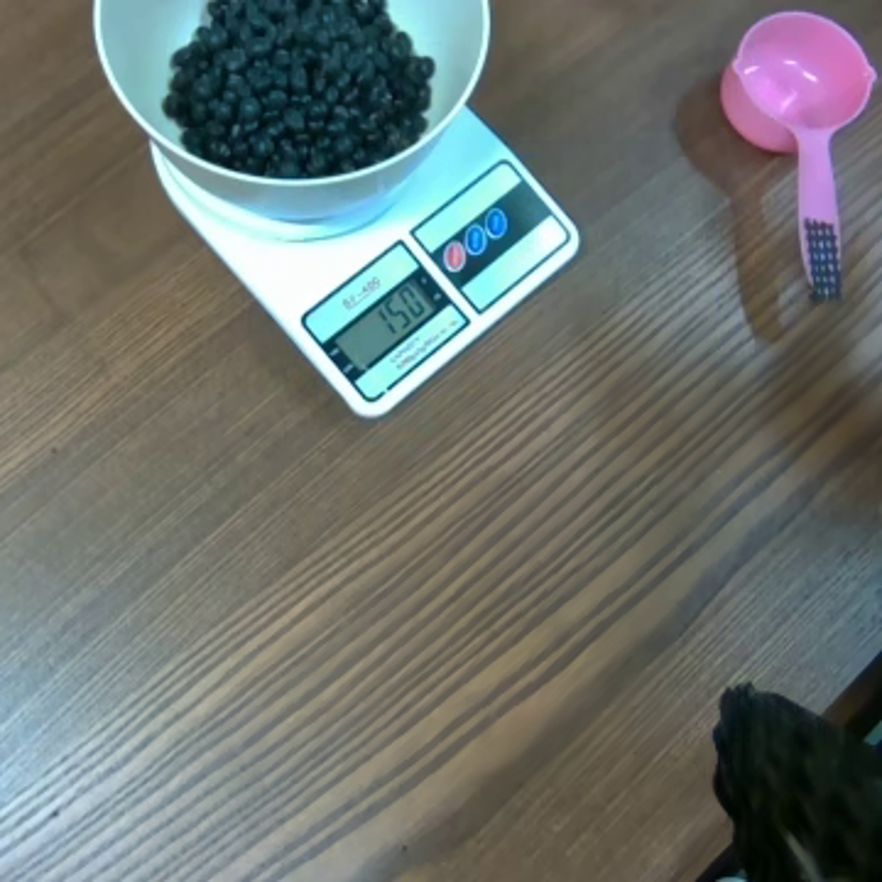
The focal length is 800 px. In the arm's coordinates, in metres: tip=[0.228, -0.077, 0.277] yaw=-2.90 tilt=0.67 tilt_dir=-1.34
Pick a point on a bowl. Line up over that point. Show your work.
Bowl: at (300, 207)
Where the gripper would land: (354, 645)
Gap right in the image ≈ -0.028 m
Gap up in the image ≈ 0.188 m
Image right, in the arm's axes = (cos(yaw), sin(yaw)) = (cos(-2.90), sin(-2.90)) = (-0.971, -0.239)
Image up, in the arm's axes = (-sin(yaw), cos(yaw)) = (0.239, -0.971)
Move = gap right × image right + gap up × image up = -0.028 × (-0.971, -0.239) + 0.188 × (0.239, -0.971) = (0.072, -0.176) m
New position = tip + move = (0.228, -0.077) + (0.072, -0.176) = (0.300, -0.253) m
Length of the move = √(0.072² + (-0.176)²) = 0.190 m
Already lined up (within 0.02 m)? 0.190 ≥ 0.02, so no
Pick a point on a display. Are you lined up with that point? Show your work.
Display: at (403, 309)
Where the gripper would land: (354, 645)
Gap right in the image ≈ 0.021 m
Gap up in the image ≈ 0.163 m
Image right, in the arm's axes = (cos(yaw), sin(yaw)) = (cos(-2.90), sin(-2.90)) = (-0.971, -0.239)
Image up, in the arm's axes = (-sin(yaw), cos(yaw)) = (0.239, -0.971)
Move = gap right × image right + gap up × image up = 0.021 × (-0.971, -0.239) + 0.163 × (0.239, -0.971) = (0.019, -0.163) m
New position = tip + move = (0.228, -0.077) + (0.019, -0.163) = (0.247, -0.240) m
Length of the move = √(0.019² + (-0.163)²) = 0.164 m
Lined up (within 0.02 m)? 0.164 ≥ 0.02, so no
